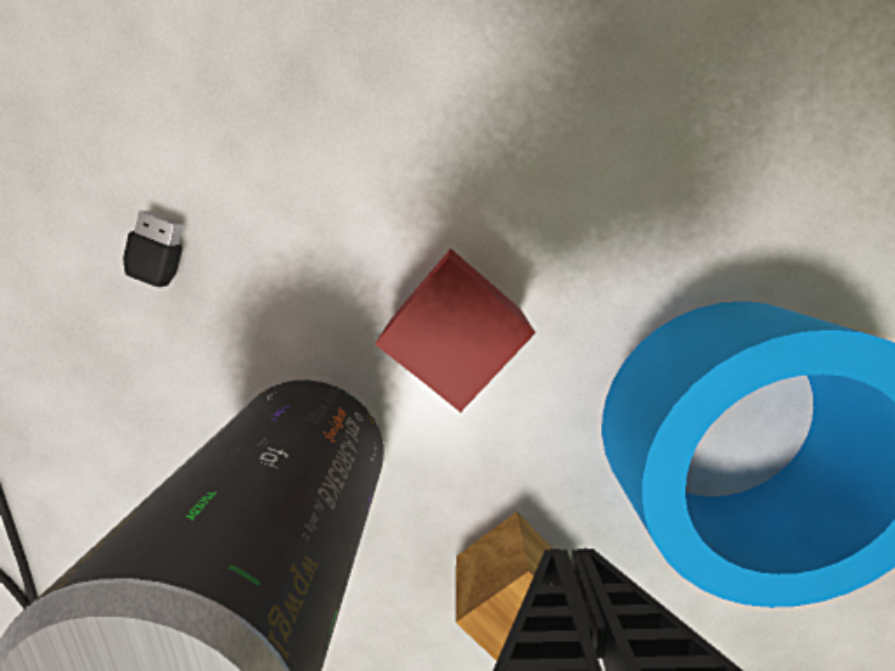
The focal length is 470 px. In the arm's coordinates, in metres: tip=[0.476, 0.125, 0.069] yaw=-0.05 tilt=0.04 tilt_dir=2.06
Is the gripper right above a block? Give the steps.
Block: at (455, 331)
Where the gripper would land: (509, 372)
Offset right in the picture ≈ -0.021 m
Offset up in the picture ≈ 0.029 m
Picture right, in the arm's axes = (cos(yaw), sin(yaw)) = (cos(-0.05), sin(-0.05)) = (0.999, -0.050)
Picture up, in the arm's axes = (-sin(yaw), cos(yaw)) = (0.050, 0.999)
Move = offset right · picture right + offset up · picture up = -0.021 · (0.999, -0.050) + 0.029 · (0.050, 0.999) = (-0.020, 0.030) m
Target = tip + move = (0.476, 0.125) + (-0.020, 0.030) = (0.456, 0.155) m
Distance to move = √((-0.020)² + 0.030²) = 0.036 m
Lined up (within 0.02 m)? 0.036 ≥ 0.02, so no
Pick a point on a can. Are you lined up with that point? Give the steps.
Can: at (222, 551)
Where the gripper would land: (509, 372)
Offset right in the picture ≈ -0.073 m
Offset up in the picture ≈ -0.003 m
Picture right, in the arm's axes = (cos(yaw), sin(yaw)) = (cos(-0.05), sin(-0.05)) = (0.999, -0.050)
Picture up, in the arm's axes = (-sin(yaw), cos(yaw)) = (0.050, 0.999)
Move = offset right · picture right + offset up · picture up = -0.073 · (0.999, -0.050) + (-0.003) · (0.050, 0.999) = (-0.073, 0.001) m
Target = tip + move = (0.476, 0.125) + (-0.073, 0.001) = (0.403, 0.126) m
Distance to move = √((-0.073)² + 0.001²) = 0.073 m
Lined up (within 0.02 m)? 0.073 ≥ 0.02, so no
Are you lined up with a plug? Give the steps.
Plug: at (152, 249)
Where the gripper would land: (509, 372)
Offset right in the picture ≈ -0.138 m
Offset up in the picture ≈ 0.057 m
Picture right, in the arm's axes = (cos(yaw), sin(yaw)) = (cos(-0.05), sin(-0.05)) = (0.999, -0.050)
Picture up, in the arm's axes = (-sin(yaw), cos(yaw)) = (0.050, 0.999)
Move = offset right · picture right + offset up · picture up = -0.138 · (0.999, -0.050) + 0.057 · (0.050, 0.999) = (-0.135, 0.064) m
Target = tip + move = (0.476, 0.125) + (-0.135, 0.064) = (0.341, 0.189) m
Distance to move = √((-0.135)² + 0.064²) = 0.149 m
Lined up (within 0.02 m)? 0.149 ≥ 0.02, so no
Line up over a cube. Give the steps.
Cube: at (497, 581)
Where the gripper would land: (509, 372)
Offset right in the picture ≈ -0.007 m
Offset up in the picture ≈ -0.077 m
Picture right, in the arm's axes = (cos(yaw), sin(yaw)) = (cos(-0.05), sin(-0.05)) = (0.999, -0.050)
Picture up, in the arm's axes = (-sin(yaw), cos(yaw)) = (0.050, 0.999)
Move = offset right · picture right + offset up · picture up = -0.007 · (0.999, -0.050) + (-0.077) · (0.050, 0.999) = (-0.011, -0.077) m
Target = tip + move = (0.476, 0.125) + (-0.011, -0.077) = (0.465, 0.048) m
Distance to move = √((-0.011)² + (-0.077)²) = 0.078 m
Lined up already (within 0.02 m)? 0.078 ≥ 0.02, so no
